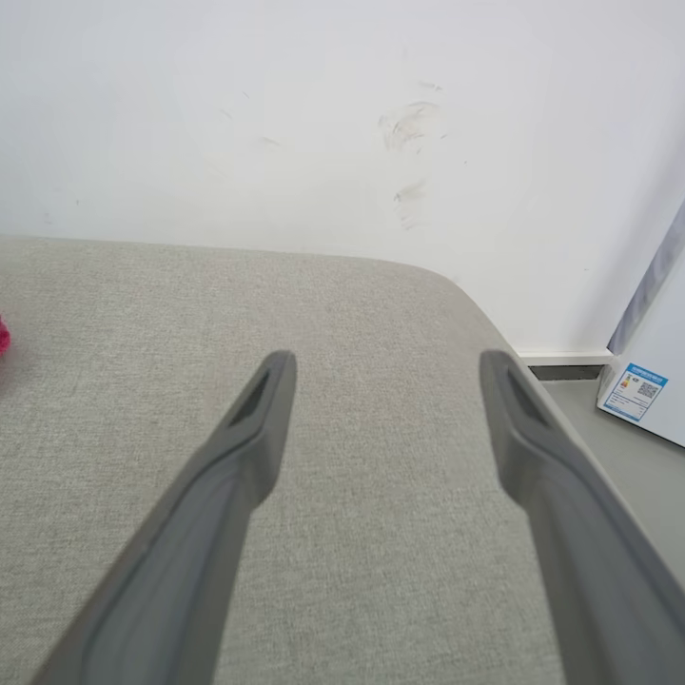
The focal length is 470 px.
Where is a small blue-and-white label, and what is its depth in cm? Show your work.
Location: (637, 386)
Endpoints: (622, 415), (648, 370)
Size in pixels = √((648 − 622)² + (415 − 370)²) = 52 px
Real size ≈ 9.4 cm
Distance from the camera = focal length × real size / size in pixels = 470 × 9.4 / 52 = 85.0 cm
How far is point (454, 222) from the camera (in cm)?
72.4
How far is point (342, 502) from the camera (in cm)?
23.8
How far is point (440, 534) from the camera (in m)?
0.235
